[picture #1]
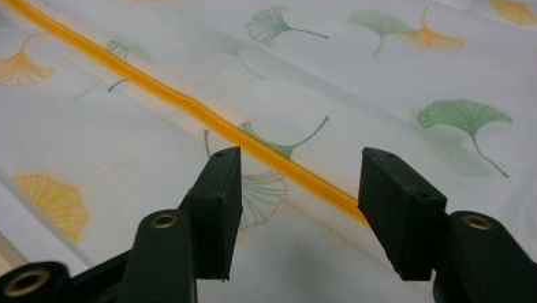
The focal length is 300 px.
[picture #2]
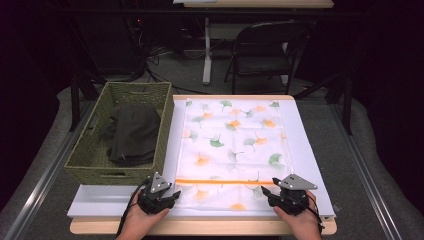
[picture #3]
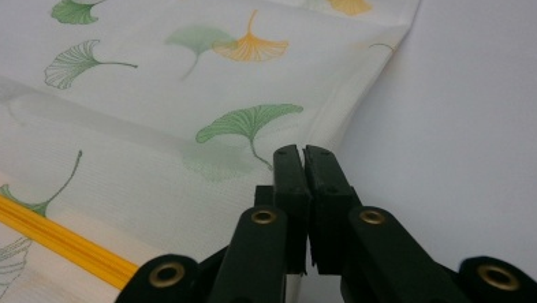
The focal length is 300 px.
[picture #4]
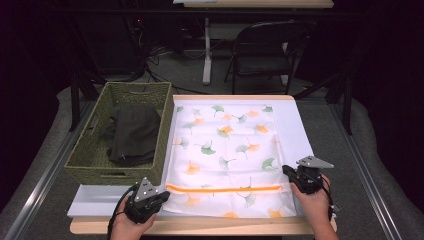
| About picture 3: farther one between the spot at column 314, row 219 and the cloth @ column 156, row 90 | the cloth @ column 156, row 90 |
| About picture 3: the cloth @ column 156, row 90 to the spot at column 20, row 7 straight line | 18.6 cm |
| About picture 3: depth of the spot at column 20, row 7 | 26.7 cm |
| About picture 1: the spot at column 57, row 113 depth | 17.6 cm |
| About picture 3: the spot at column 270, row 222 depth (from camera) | 6.9 cm |
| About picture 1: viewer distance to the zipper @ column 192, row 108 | 17.7 cm |
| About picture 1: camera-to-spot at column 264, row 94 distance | 18.9 cm |
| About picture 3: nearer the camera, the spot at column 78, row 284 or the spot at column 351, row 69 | the spot at column 78, row 284 |
